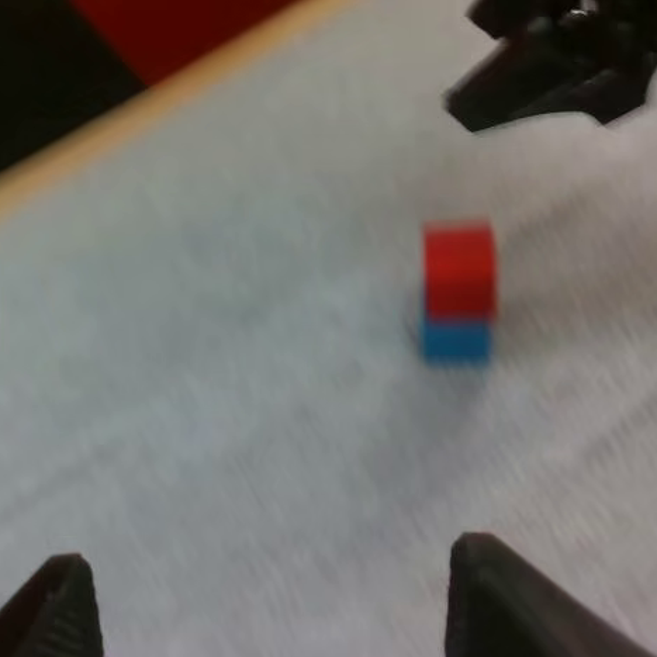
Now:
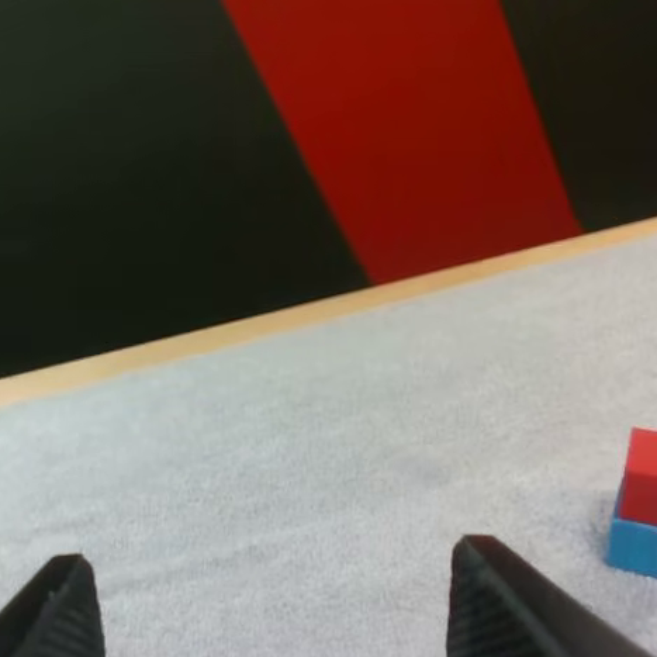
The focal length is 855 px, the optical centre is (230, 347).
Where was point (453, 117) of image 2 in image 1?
out of view
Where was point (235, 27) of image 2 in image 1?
out of view
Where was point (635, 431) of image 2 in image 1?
[432, 234]
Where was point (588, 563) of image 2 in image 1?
[411, 367]
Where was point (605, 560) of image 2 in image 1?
[425, 360]
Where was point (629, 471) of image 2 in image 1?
[434, 281]
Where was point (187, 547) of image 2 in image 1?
[29, 458]
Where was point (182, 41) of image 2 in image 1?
out of view
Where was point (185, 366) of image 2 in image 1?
out of view
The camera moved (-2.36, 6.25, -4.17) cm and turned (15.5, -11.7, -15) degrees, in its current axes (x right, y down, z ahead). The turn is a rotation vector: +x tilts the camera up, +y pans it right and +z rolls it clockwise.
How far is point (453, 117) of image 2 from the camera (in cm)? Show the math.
In image 1: out of view, so can't triangulate
Estimated depth ≈ 85.7 cm
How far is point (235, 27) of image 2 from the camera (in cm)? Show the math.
In image 1: out of view, so can't triangulate
Estimated depth ≈ 77.4 cm
